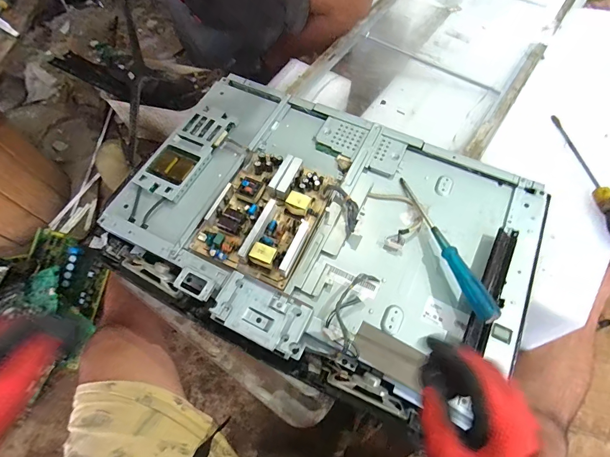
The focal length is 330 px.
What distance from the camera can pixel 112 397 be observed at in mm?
452

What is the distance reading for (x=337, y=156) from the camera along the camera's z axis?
56.6 centimetres

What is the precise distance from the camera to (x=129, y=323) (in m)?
0.588

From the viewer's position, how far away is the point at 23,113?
105.8 centimetres

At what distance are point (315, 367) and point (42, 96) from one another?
1.288 metres

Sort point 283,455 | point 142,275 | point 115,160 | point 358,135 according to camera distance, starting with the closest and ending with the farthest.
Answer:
point 142,275 → point 358,135 → point 283,455 → point 115,160

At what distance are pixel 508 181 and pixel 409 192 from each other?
16.1 cm

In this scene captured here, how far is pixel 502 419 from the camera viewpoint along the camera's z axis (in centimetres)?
24.2

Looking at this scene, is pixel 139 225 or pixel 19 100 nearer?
pixel 139 225

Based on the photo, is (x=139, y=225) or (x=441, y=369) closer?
(x=441, y=369)

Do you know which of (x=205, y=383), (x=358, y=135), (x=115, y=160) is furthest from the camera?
(x=115, y=160)

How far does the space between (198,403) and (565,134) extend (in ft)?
3.004

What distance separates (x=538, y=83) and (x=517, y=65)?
0.206ft

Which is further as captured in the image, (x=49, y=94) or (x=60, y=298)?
(x=49, y=94)

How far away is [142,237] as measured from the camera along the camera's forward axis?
20.07 inches

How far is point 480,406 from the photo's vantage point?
9.75 inches

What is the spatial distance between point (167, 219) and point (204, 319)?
17.6cm

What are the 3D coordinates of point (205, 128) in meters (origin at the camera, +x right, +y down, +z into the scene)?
(-0.178, -0.179, 0.594)

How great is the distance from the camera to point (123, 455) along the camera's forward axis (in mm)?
411

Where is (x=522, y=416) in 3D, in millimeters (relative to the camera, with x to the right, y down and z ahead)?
(160, 139, 246)

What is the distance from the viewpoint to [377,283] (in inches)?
18.45

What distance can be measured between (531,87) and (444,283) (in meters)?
0.500

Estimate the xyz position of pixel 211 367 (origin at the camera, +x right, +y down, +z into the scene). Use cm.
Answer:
(-21.4, 31.8, 76.0)
